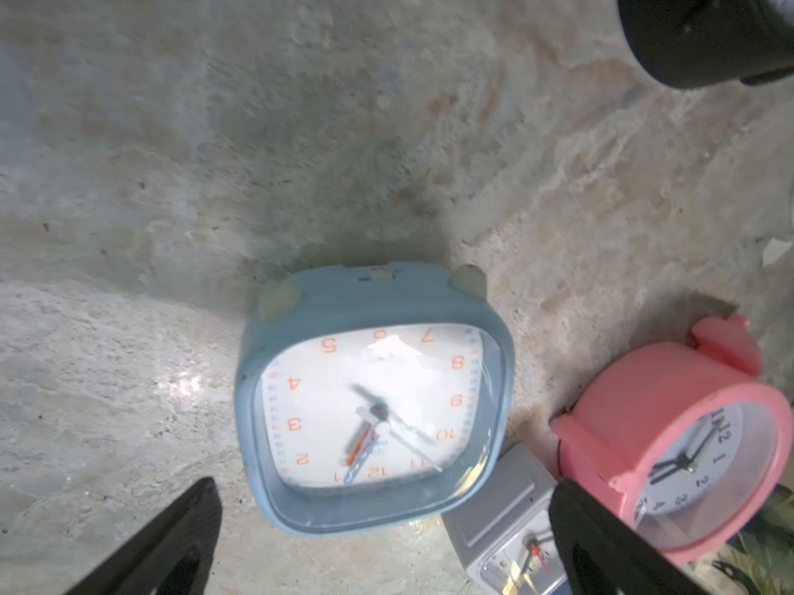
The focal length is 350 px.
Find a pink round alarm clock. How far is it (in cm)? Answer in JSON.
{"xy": [632, 450], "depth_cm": 16.1}
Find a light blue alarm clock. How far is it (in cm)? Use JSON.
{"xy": [376, 367], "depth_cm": 11.1}
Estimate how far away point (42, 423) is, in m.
0.130
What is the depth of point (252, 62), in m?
0.113
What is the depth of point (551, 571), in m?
0.194
